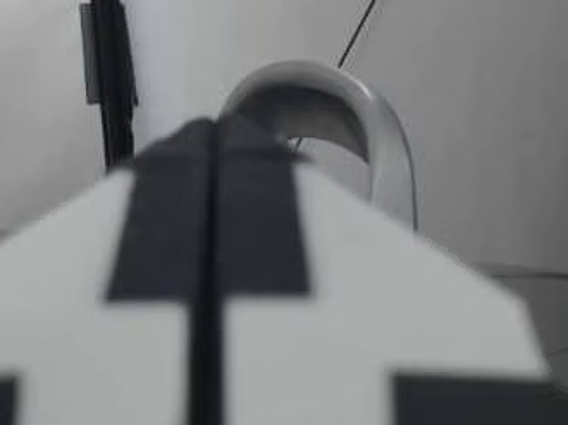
[INFO] depth of the spot at pixel 407,123: 579mm.
[INFO] farther from viewpoint the spot at pixel 479,6 vs the spot at pixel 67,190: The spot at pixel 67,190.
[INFO] the spot at pixel 252,6 farther than the spot at pixel 567,33 by: 218mm.
[INFO] depth offset the spot at pixel 71,62 relative to the spot at pixel 520,114: 416mm.
[INFO] 3D distance between the spot at pixel 520,114 and the spot at pixel 252,6: 241mm.
[INFO] est. distance the spot at pixel 567,33 to the spot at pixel 71,62: 543mm.
